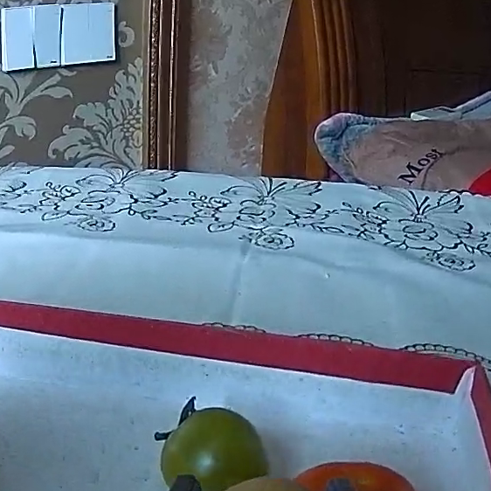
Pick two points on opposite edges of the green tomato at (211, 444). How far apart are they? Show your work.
Actual size ≈ 3.3 cm
Edge pixels: (161, 471), (251, 424)
Apparent size = √((251 − 161)² + (471 − 424)²) = 102 px
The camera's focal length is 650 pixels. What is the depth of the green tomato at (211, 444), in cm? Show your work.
Depth = focal length × actual size ÷ apparent size = 650 × 3.3 ÷ 102 = 21.0 cm
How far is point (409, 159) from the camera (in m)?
0.96
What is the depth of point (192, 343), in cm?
25.4
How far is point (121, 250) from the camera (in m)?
0.40
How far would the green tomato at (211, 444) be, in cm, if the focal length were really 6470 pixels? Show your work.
Depth = focal length × actual size ÷ apparent size = 6470 × 3.3 ÷ 102 = 209.3 cm
